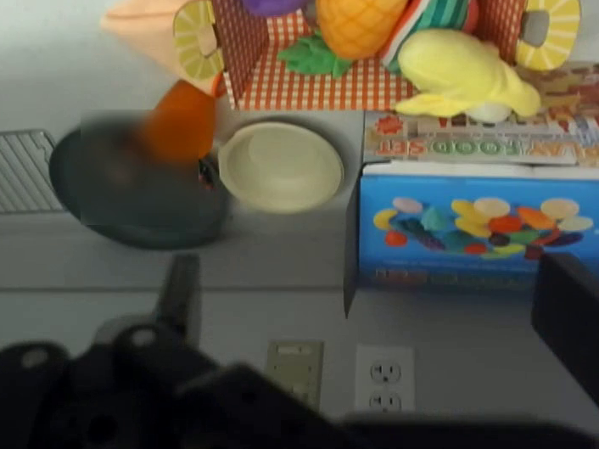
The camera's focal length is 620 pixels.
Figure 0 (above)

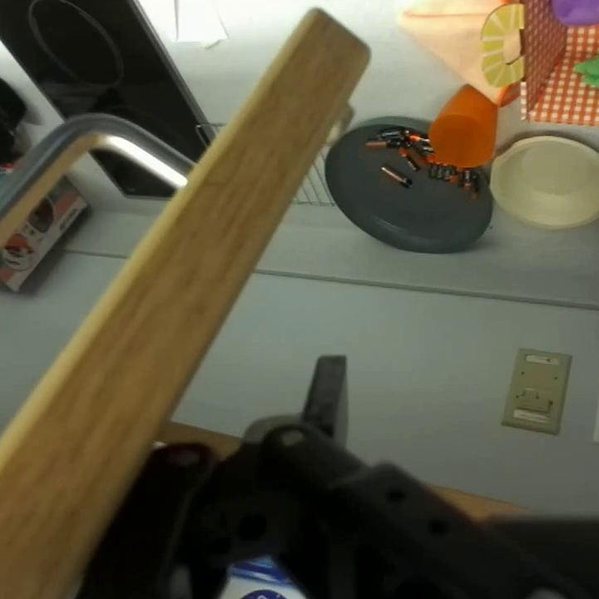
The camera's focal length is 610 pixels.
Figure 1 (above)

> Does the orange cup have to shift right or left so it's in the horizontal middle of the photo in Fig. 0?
right
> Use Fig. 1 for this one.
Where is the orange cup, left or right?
right
